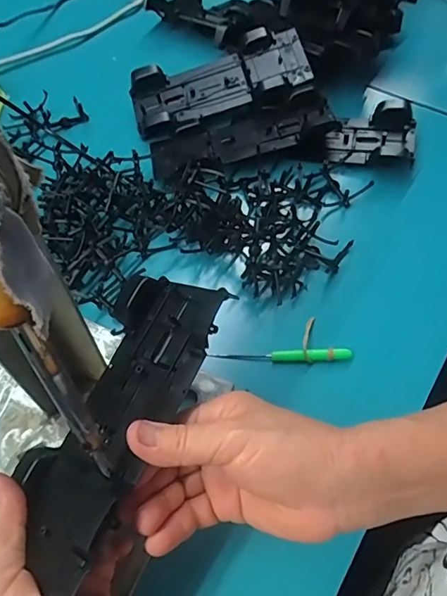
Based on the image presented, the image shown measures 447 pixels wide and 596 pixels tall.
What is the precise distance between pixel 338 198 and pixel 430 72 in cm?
42.5

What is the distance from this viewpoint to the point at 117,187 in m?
0.474

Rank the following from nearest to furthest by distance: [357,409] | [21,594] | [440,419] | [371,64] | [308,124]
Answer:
[21,594] < [440,419] < [308,124] < [371,64] < [357,409]

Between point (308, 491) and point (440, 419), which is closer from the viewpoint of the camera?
point (308, 491)

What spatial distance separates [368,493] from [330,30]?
1.585 feet

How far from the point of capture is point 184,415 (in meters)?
0.291

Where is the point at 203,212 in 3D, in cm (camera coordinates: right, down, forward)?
(-1.8, -7.5, 42.5)

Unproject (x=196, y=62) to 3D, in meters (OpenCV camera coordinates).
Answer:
(-0.031, -0.270, 0.558)

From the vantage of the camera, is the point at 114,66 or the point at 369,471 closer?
the point at 369,471

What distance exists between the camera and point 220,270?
45.3cm

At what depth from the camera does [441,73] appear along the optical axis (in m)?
0.750

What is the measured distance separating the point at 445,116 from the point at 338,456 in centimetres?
46.2

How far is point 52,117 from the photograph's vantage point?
0.544 meters

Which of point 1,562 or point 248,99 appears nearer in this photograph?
point 1,562

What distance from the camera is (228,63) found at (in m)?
0.535

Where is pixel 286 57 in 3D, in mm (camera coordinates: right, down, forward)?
(67, -256, 518)

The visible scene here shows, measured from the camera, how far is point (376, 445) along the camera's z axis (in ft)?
0.839

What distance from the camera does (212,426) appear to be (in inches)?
10.08

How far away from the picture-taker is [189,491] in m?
0.289

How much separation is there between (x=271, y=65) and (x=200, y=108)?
0.087m

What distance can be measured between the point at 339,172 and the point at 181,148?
0.169 m

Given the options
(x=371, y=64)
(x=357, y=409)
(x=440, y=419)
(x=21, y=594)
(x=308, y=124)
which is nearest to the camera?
(x=21, y=594)

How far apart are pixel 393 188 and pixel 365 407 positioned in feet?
0.990
